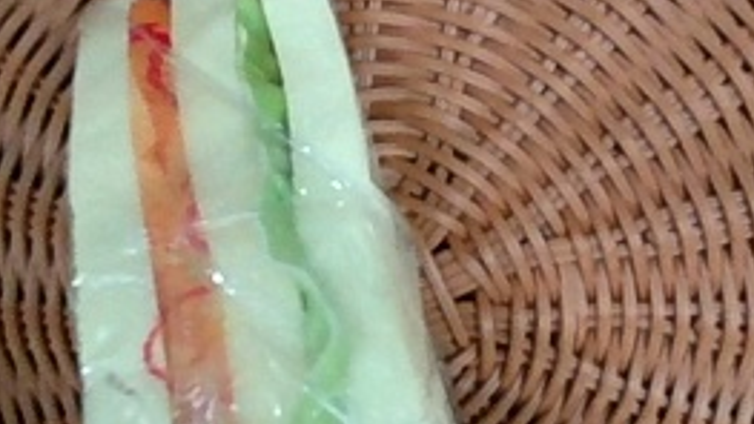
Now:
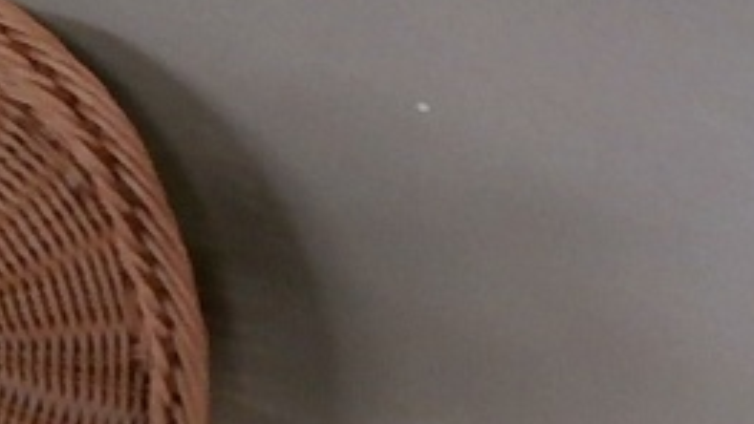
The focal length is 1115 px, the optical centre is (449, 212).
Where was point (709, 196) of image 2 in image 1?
out of view
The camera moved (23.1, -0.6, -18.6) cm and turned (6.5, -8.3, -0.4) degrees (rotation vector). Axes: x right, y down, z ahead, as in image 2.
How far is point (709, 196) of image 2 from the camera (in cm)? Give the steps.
Same point in image 1: out of view, so can't triangulate
Estimated depth ≈ 36.7 cm
